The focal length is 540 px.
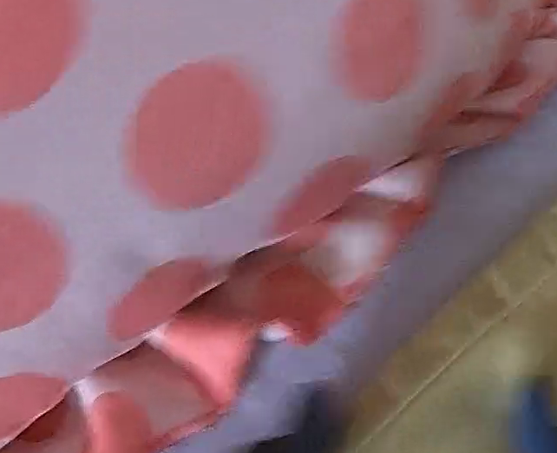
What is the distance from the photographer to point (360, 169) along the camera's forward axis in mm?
128

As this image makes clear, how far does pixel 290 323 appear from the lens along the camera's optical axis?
5.43 inches

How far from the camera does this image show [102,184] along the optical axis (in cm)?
8.7

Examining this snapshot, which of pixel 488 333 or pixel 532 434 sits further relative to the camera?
pixel 488 333

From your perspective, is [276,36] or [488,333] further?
[488,333]

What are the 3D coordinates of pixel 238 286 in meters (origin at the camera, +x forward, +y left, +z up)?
(0.143, 0.011, -0.016)

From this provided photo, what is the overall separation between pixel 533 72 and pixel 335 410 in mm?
142

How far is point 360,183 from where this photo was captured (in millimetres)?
134

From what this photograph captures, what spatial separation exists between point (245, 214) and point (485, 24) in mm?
83

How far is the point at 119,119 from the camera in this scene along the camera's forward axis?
8.3cm

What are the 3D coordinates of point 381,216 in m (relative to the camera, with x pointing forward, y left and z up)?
(0.151, -0.029, 0.003)

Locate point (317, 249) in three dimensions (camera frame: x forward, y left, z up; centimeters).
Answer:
(14.9, -1.1, -0.6)

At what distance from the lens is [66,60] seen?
7.4cm

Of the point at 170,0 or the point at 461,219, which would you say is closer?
the point at 170,0

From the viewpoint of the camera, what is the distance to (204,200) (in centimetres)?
10.2

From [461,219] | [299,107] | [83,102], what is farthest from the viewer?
[461,219]

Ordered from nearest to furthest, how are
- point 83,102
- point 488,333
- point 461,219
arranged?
point 83,102 → point 488,333 → point 461,219

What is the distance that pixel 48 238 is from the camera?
8.5 centimetres

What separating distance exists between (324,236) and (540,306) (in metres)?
0.062

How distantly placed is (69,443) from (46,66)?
0.099 meters

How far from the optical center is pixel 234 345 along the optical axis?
13.4 centimetres

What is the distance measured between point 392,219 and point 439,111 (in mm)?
34

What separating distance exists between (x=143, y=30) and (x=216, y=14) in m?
0.013
